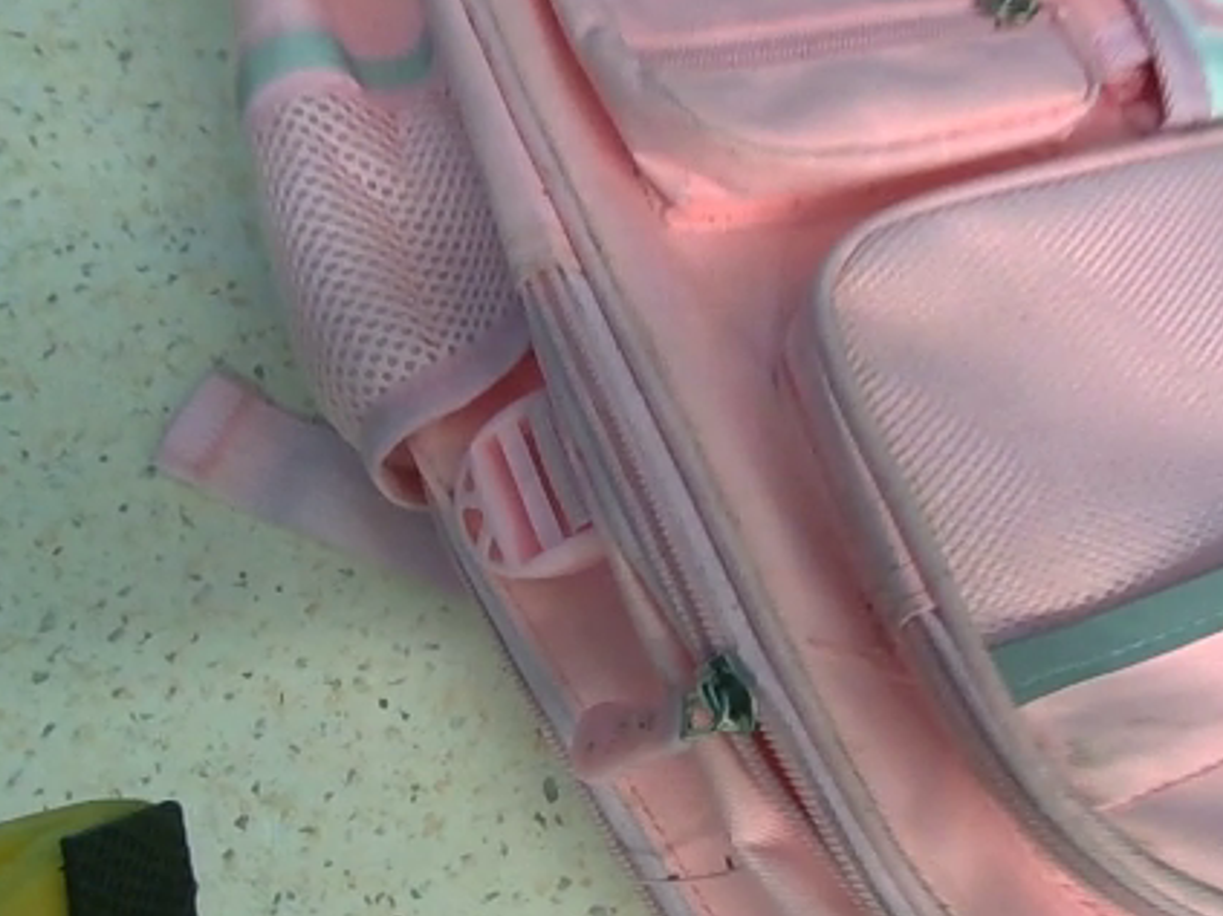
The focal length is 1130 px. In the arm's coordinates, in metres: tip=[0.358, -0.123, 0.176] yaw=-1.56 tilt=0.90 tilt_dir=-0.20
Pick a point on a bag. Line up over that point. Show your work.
Bag: pixel (1178, 342)
Where the gripper would land: (536, 900)
Gap right in the picture: about 0.104 m
Gap up in the picture: about 0.098 m
Picture right, in the arm's axes = (cos(yaw), sin(yaw)) = (cos(-1.56), sin(-1.56)) = (0.011, -1.000)
Picture up, in the arm's axes = (-sin(yaw), cos(yaw)) = (1.000, 0.011)
Move = gap right * picture right + gap up * picture up = 0.104 * (0.011, -1.000) + 0.098 * (1.000, 0.011) = (0.099, -0.103) m
Goal = tip + move = (0.358, -0.123) + (0.099, -0.103) = (0.457, -0.226) m
Distance to move = sqrt(0.099^2 + (-0.103)^2) = 0.143 m
Already lined up (within 0.02 m)? 0.143 >= 0.02, so no
